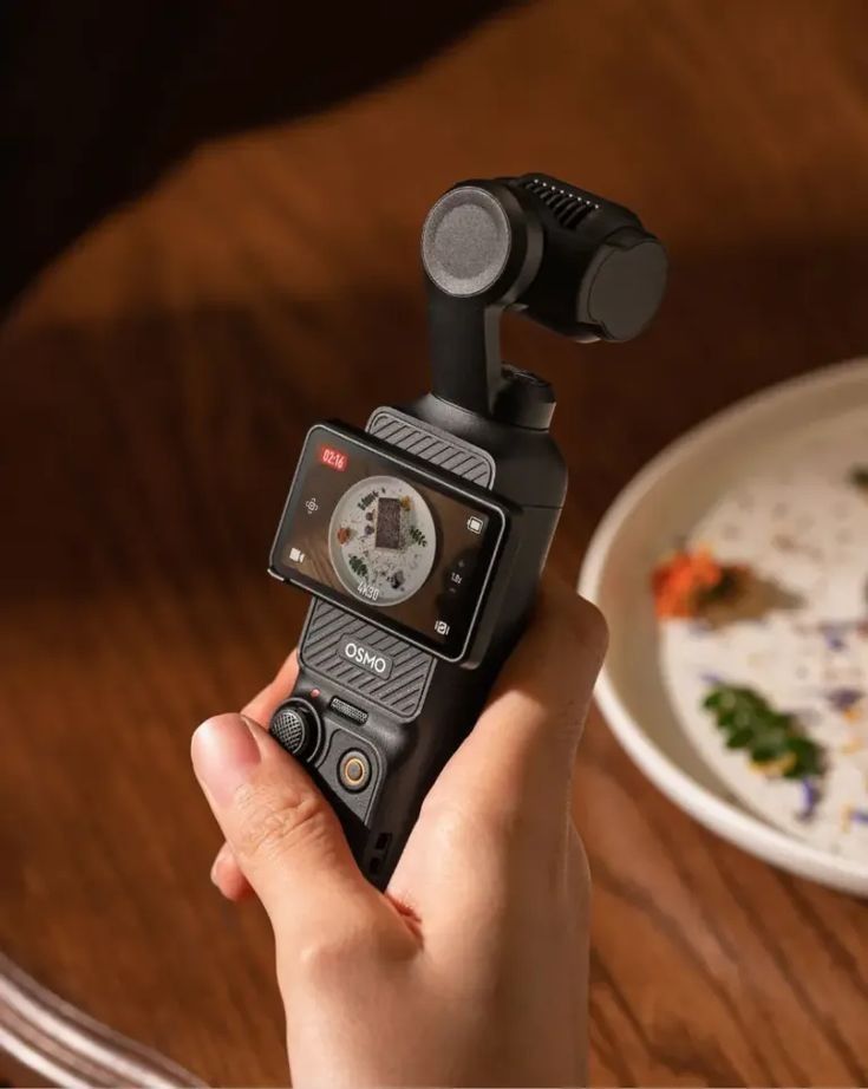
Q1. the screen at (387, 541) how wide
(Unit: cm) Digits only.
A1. 4.1

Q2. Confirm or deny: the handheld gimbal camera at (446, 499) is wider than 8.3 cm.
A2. no

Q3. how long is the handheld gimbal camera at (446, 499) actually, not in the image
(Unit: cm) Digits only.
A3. 12.9

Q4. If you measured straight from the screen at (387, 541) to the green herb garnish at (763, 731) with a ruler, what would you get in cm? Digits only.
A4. 14.9

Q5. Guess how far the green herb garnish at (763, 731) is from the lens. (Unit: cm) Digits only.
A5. 52.7

